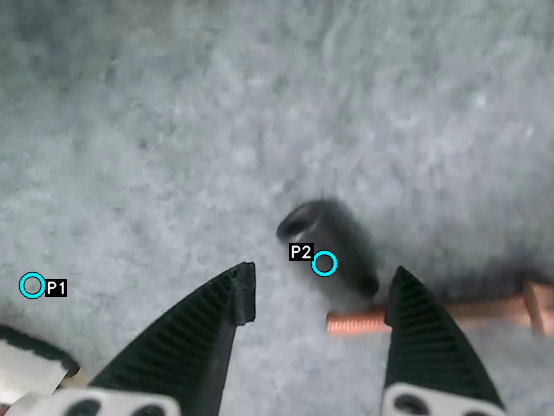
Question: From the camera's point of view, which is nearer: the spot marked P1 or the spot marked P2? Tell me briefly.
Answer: Closer: the spot marked P2

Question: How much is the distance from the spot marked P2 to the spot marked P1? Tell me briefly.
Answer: Roughly 0.138 m.

